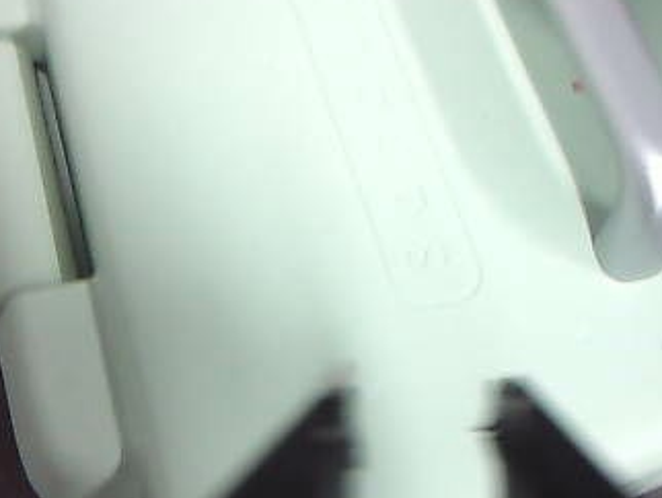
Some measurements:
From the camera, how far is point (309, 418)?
~11.6 cm
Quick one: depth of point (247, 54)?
~27.0 cm
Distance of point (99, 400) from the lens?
~22.7 cm
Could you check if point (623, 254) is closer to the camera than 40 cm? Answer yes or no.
yes
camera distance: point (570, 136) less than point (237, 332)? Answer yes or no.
no
